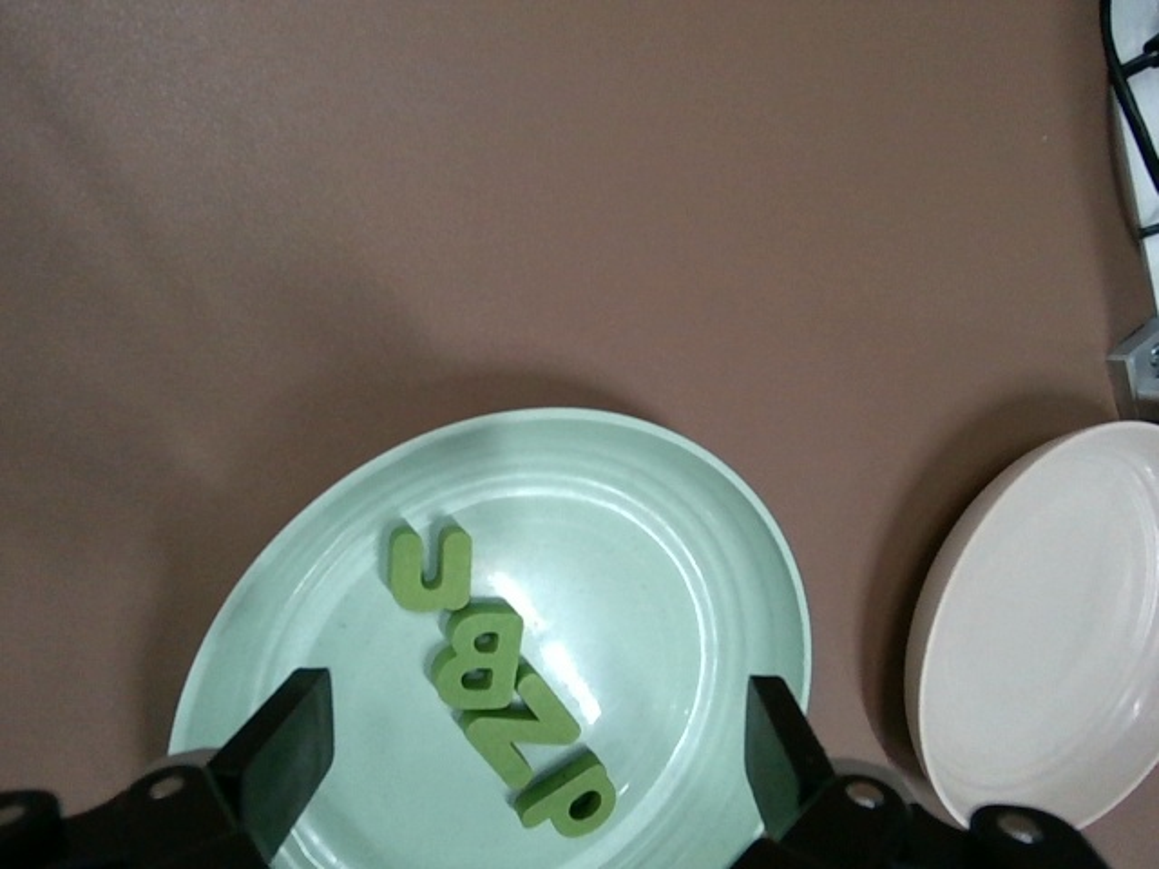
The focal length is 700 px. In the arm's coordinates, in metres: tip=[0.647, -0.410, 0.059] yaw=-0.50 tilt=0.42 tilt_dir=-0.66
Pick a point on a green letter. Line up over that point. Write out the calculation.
Green letter: pixel (448, 592)
Going straight down, the gripper lands at: (481, 625)
Gap right in the picture ≈ -0.010 m
Gap up in the picture ≈ 0.012 m
Picture right, in the arm's axes = (cos(yaw), sin(yaw)) = (cos(-0.50), sin(-0.50)) = (0.878, -0.479)
Picture up, in the arm's axes = (-sin(yaw), cos(yaw)) = (0.479, 0.878)
Move = gap right × picture right + gap up × picture up = -0.010 × (0.878, -0.479) + 0.012 × (0.479, 0.878) = (-0.003, 0.015) m
Target = tip + move = (0.647, -0.410) + (-0.003, 0.015) = (0.644, -0.395) m
Length of the move = √((-0.003)² + 0.015²) = 0.015 m
Already lined up (within 0.02 m)? 0.015 < 0.02, so yes
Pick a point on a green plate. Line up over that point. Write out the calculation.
Green plate: pixel (645, 569)
Going straight down, the gripper lands at: (481, 625)
Gap right in the picture ≈ 0.059 m
Gap up in the picture ≈ 0.007 m
Picture right, in the arm's axes = (cos(yaw), sin(yaw)) = (cos(-0.50), sin(-0.50)) = (0.878, -0.479)
Picture up, in the arm's axes = (-sin(yaw), cos(yaw)) = (0.479, 0.878)
Move = gap right × picture right + gap up × picture up = 0.059 × (0.878, -0.479) + 0.007 × (0.479, 0.878) = (0.055, -0.022) m
Target = tip + move = (0.647, -0.410) + (0.055, -0.022) = (0.702, -0.432) m
Length of the move = √(0.055² + (-0.022)²) = 0.059 m
Already lined up (within 0.02 m)? 0.059 ≥ 0.02, so no
